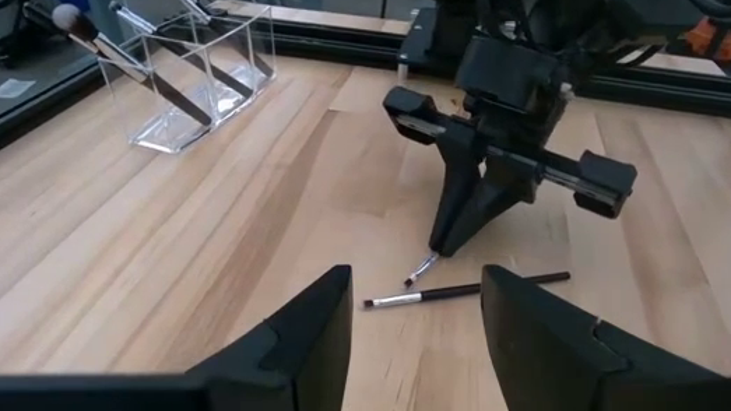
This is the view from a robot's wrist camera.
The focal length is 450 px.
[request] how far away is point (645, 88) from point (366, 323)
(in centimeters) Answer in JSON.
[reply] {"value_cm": 44.3}
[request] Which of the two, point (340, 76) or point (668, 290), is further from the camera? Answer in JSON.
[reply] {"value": "point (340, 76)"}
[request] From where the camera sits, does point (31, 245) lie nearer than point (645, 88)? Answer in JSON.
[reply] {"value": true}
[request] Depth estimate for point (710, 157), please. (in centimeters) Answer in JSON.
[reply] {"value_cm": 43.2}
